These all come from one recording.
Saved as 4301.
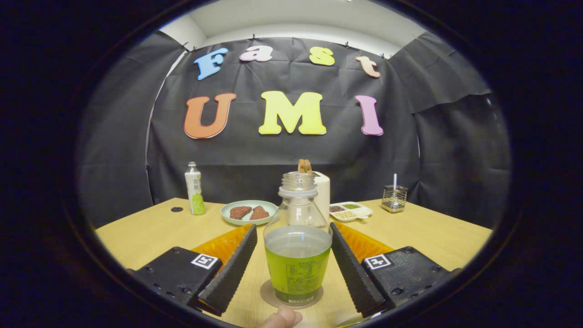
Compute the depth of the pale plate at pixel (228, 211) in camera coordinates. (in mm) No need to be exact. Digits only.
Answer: 453
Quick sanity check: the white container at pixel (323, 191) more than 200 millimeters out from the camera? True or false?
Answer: true
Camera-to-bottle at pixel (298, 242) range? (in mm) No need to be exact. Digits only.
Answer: 100
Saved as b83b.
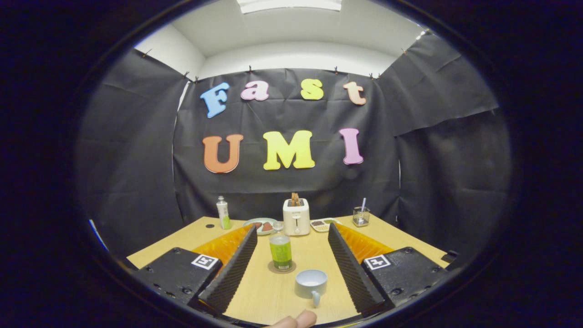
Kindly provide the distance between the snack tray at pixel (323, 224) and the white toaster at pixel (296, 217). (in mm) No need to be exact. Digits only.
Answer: 202
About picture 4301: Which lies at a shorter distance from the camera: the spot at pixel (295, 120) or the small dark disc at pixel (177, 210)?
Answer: small dark disc at pixel (177, 210)
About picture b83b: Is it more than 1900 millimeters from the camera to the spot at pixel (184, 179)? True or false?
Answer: false
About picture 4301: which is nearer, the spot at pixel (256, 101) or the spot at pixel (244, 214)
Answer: spot at pixel (244, 214)
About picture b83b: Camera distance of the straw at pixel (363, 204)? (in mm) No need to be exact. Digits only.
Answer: 728
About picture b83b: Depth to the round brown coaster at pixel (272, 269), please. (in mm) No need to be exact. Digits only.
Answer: 357
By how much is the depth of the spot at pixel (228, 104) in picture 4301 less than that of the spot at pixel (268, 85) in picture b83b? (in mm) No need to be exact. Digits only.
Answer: 359
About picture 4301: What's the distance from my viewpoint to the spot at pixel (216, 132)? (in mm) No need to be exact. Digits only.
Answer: 633
